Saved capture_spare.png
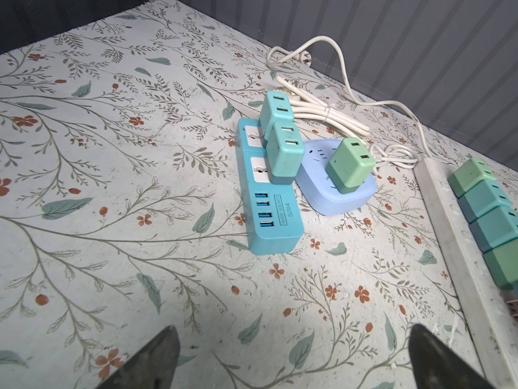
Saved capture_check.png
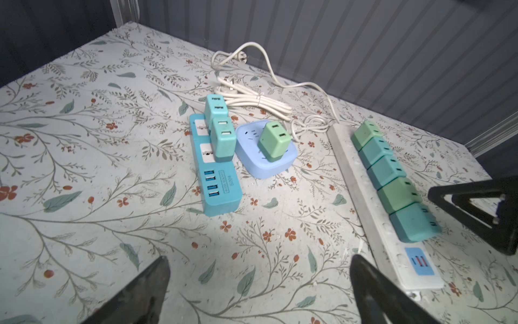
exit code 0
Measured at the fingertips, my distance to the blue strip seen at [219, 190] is 6 inches.
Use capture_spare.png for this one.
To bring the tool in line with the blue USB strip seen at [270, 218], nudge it left.
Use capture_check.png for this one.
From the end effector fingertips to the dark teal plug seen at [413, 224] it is 11 inches.
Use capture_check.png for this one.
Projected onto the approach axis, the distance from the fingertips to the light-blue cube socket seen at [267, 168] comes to 7 inches.
